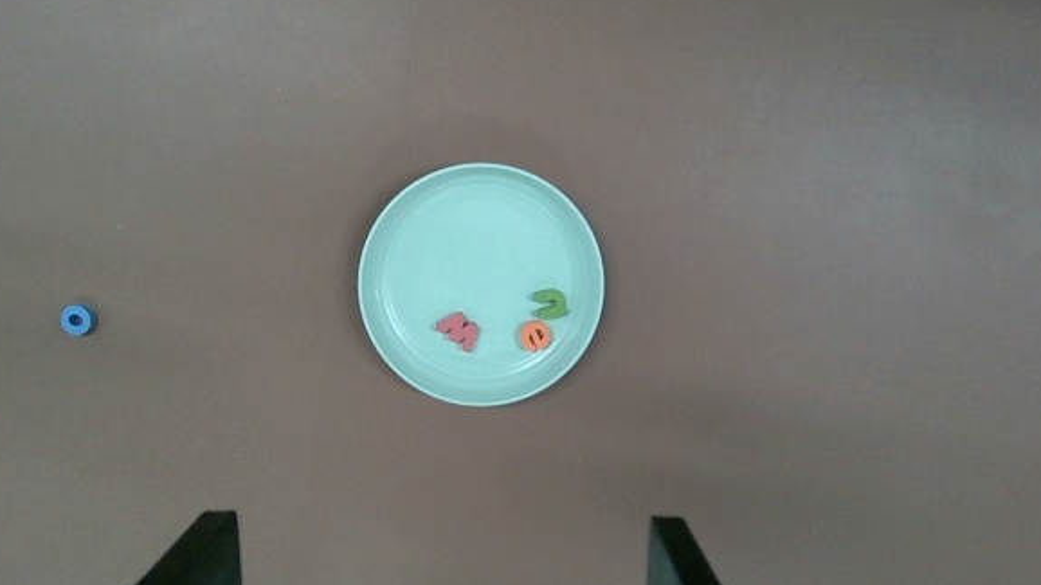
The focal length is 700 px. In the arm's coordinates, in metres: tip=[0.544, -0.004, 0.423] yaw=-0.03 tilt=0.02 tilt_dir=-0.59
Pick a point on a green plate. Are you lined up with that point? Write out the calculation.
Green plate: pixel (456, 231)
Spot straight below the gripper: (470, 286)
Gap right in the picture ≈ -0.010 m
Gap up in the picture ≈ 0.047 m
Picture right, in the arm's axes = (cos(yaw), sin(yaw)) = (cos(-0.03), sin(-0.03)) = (1.000, -0.030)
Picture up, in the arm's axes = (-sin(yaw), cos(yaw)) = (0.030, 1.000)
Move = gap right * picture right + gap up * picture up = -0.010 * (1.000, -0.030) + 0.047 * (0.030, 1.000) = (-0.009, 0.047) m
New position = tip + move = (0.544, -0.004) + (-0.009, 0.047) = (0.535, 0.043) m
Length of the move = sqrt((-0.009)^2 + 0.047^2) = 0.048 m
Lined up (within 0.02 m)? 0.048 >= 0.02, so no
